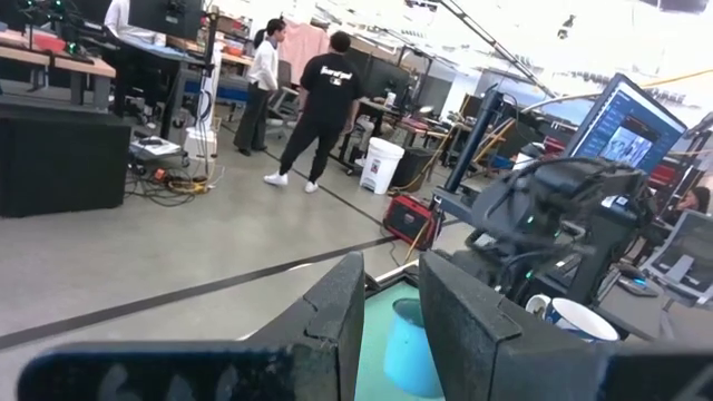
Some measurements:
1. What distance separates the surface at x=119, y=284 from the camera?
Its depth is about 66.4 in.
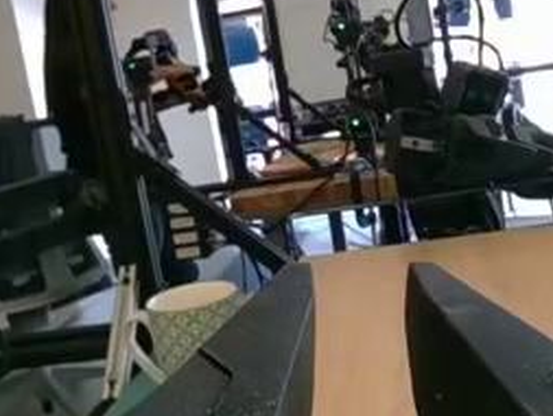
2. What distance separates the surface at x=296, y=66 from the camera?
Its depth is about 119.2 in.
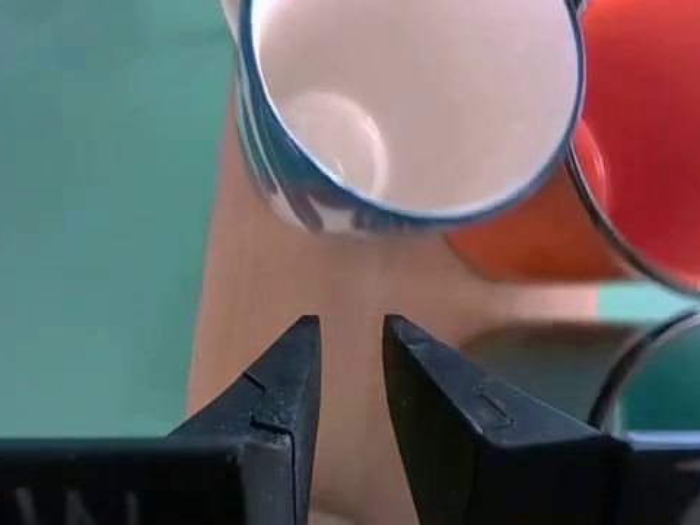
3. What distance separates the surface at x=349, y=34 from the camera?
Its depth is about 5.5 in.
